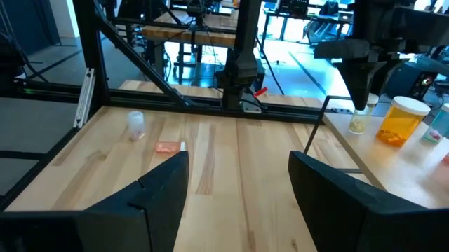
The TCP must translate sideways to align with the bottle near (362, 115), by twenty centimetres right.
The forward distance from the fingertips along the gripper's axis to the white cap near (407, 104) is twenty-one centimetres.
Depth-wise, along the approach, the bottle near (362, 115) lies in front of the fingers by twenty-four centimetres.
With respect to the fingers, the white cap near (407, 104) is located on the right.
